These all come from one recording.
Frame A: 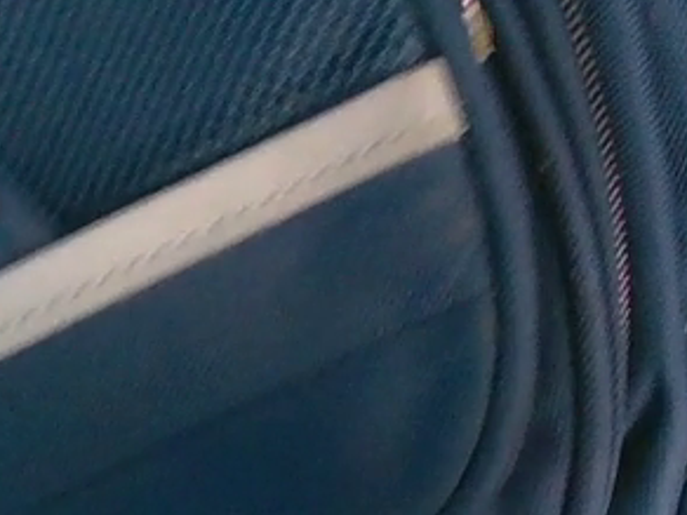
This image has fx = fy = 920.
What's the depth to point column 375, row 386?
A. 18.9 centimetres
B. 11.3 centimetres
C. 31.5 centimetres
B. 11.3 centimetres
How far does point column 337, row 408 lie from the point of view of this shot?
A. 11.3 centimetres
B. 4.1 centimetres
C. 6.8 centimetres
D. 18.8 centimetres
A. 11.3 centimetres
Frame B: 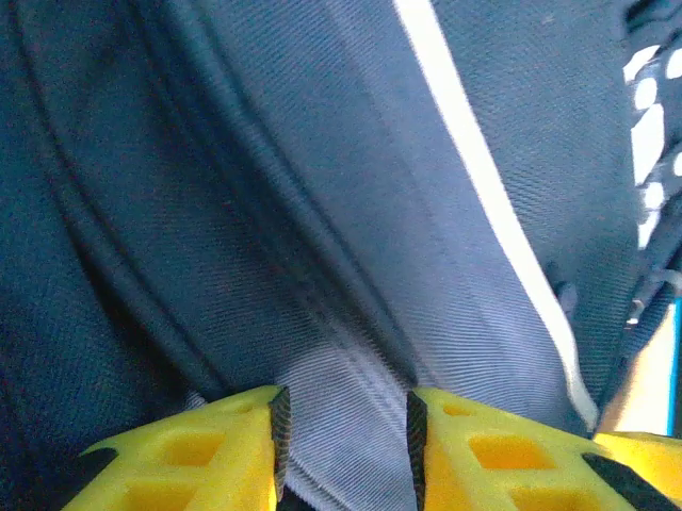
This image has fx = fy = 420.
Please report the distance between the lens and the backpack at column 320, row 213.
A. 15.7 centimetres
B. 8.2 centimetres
B. 8.2 centimetres
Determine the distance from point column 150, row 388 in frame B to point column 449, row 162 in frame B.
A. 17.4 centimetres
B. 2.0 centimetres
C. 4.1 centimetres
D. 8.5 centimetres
D. 8.5 centimetres
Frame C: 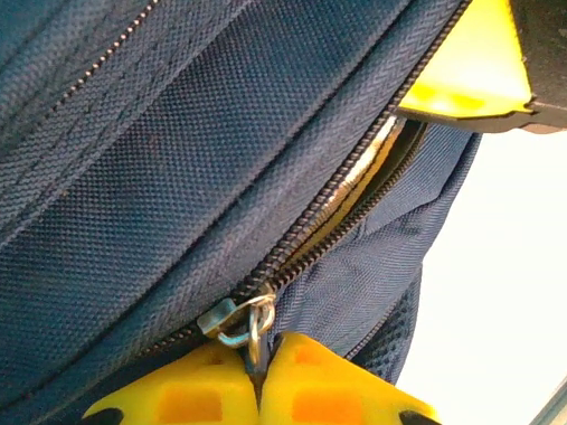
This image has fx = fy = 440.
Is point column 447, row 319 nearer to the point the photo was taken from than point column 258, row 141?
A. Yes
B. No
B. No
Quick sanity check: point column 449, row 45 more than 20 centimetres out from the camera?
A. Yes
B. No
B. No
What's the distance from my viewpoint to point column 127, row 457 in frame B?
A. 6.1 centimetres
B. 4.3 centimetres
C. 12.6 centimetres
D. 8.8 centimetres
A. 6.1 centimetres
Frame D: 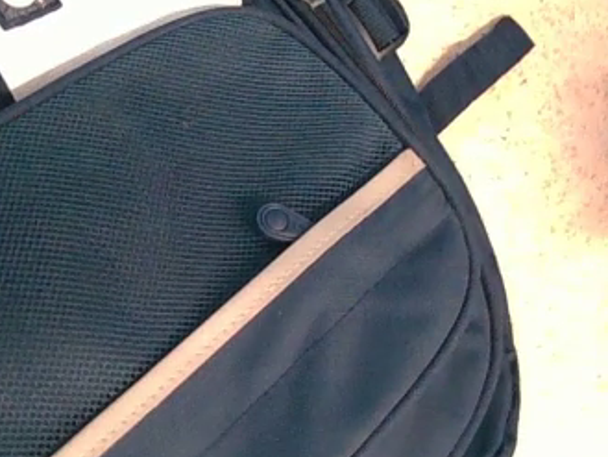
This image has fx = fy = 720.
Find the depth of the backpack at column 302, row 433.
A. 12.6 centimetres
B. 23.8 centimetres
B. 23.8 centimetres
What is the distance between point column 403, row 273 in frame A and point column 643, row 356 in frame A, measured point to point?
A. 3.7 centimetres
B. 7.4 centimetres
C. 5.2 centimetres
A. 3.7 centimetres
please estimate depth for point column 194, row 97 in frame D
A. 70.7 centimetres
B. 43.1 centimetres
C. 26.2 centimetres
C. 26.2 centimetres
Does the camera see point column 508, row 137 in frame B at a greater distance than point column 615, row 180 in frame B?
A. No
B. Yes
A. No
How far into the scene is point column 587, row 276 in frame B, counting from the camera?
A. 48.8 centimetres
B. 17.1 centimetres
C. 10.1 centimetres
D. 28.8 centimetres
B. 17.1 centimetres
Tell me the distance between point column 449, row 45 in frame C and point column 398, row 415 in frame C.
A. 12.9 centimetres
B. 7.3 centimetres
B. 7.3 centimetres
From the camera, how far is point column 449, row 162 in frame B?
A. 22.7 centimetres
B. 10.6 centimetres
B. 10.6 centimetres
